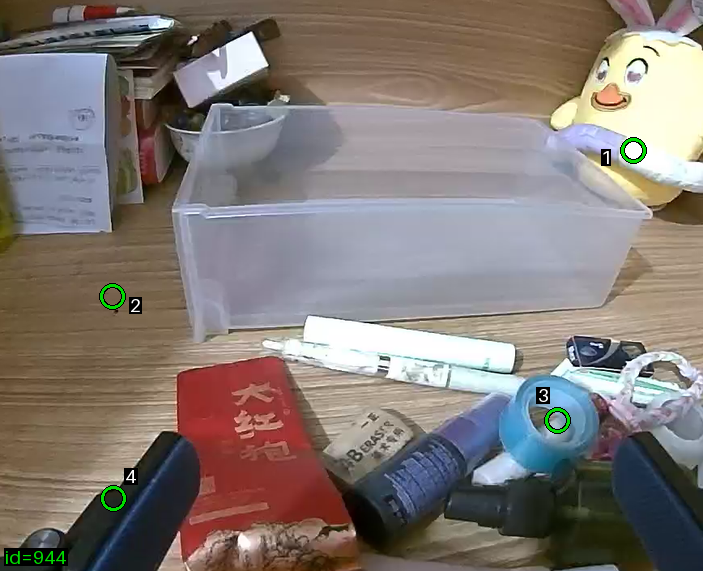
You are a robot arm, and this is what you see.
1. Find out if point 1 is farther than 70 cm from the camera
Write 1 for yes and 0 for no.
0
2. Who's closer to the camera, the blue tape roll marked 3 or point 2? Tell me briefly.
Looks like the blue tape roll marked 3.
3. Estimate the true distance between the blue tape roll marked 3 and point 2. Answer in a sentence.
I get 25.3 cm.
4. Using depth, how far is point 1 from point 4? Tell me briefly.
Approximately 41.1 cm.
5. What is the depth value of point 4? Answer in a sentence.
It's 8.1 cm away.
